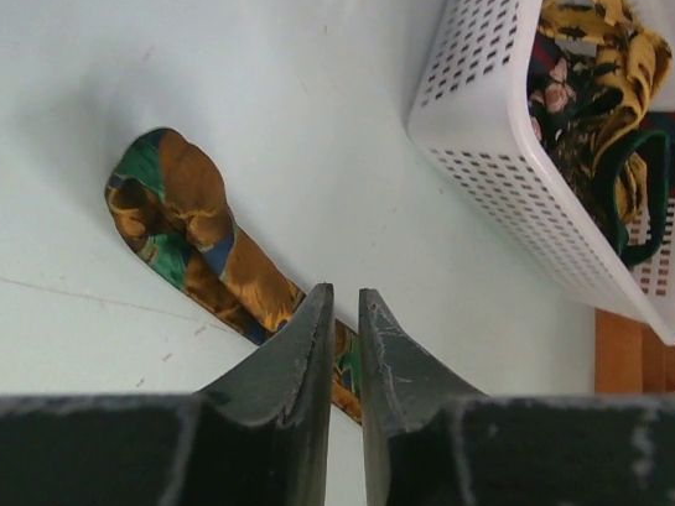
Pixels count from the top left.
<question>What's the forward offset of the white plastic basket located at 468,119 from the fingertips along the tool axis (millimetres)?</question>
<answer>Approximately 165 mm</answer>
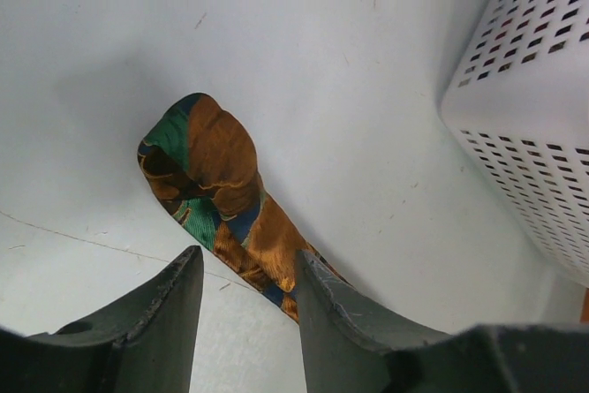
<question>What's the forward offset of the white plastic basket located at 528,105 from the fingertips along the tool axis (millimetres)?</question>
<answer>Approximately 89 mm</answer>
